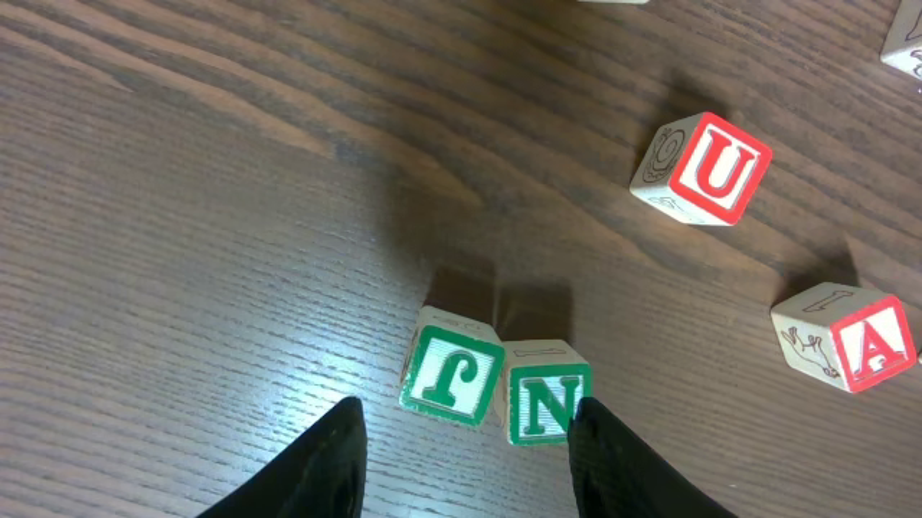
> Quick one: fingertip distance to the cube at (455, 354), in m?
Close to 0.062 metres.
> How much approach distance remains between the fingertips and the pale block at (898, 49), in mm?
About 136 millimetres along the axis.
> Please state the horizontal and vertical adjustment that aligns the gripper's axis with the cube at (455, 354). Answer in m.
The gripper should go 0.002 metres left and 0.025 metres down.
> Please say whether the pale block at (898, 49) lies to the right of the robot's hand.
Yes.
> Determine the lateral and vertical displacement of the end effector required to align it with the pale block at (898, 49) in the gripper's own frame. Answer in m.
It's 0.177 metres right and 0.066 metres up.
